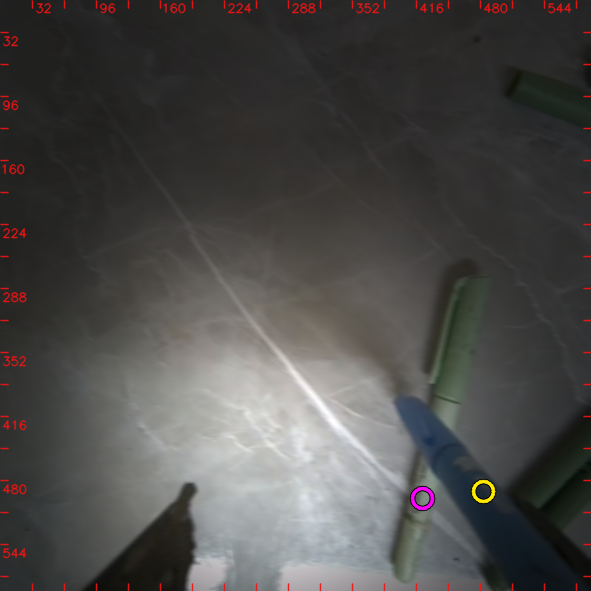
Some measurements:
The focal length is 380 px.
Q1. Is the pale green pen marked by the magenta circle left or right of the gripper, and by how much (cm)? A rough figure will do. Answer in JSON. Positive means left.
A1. {"left_cm": -4}

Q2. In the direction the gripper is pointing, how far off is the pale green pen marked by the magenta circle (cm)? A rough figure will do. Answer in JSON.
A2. {"value_cm": 6}

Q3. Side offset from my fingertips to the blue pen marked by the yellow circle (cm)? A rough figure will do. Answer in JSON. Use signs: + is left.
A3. {"left_cm": -4}

